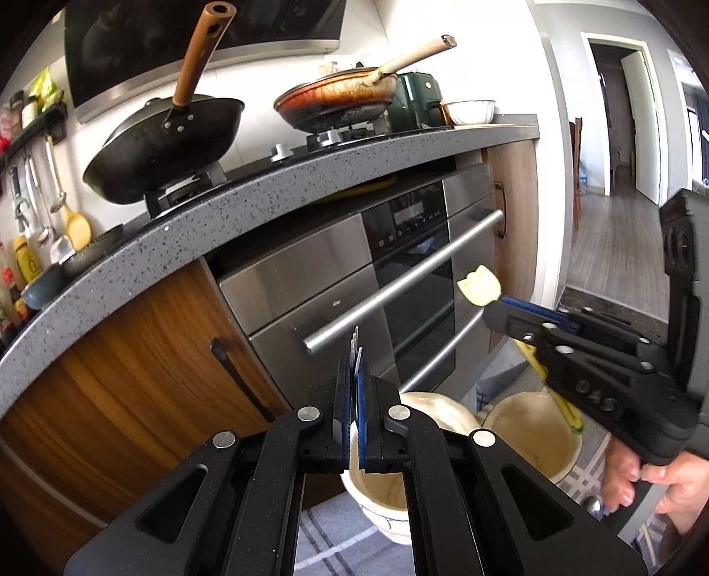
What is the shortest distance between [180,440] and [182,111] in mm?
456

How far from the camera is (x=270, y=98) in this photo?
0.694 meters

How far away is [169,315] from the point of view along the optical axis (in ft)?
0.773

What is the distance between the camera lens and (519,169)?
63.9 centimetres

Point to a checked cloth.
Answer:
(328,545)

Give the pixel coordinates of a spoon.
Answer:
[594,505]

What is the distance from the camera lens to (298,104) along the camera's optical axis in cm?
48.8

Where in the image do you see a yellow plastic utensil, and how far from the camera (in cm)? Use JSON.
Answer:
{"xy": [479, 286], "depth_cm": 16.8}

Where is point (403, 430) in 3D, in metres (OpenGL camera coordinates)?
(0.014, -0.040, -0.072)

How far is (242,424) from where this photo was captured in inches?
12.78

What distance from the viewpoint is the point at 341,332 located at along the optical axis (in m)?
0.328

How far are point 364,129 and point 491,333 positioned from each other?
711mm

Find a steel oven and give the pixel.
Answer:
(399,275)

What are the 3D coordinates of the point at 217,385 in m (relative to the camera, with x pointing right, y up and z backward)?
(-0.167, -0.113, -0.289)

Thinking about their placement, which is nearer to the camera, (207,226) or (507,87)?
(207,226)

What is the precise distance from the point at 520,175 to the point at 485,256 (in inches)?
12.54

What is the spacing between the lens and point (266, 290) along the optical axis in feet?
0.991

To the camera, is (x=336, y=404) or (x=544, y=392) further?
(x=544, y=392)

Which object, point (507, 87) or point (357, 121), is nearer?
point (357, 121)

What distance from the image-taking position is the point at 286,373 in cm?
34.9

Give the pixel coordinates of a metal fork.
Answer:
(356, 355)

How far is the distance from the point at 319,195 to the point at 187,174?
0.315 metres

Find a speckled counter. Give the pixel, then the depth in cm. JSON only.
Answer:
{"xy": [222, 213], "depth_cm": 22.0}
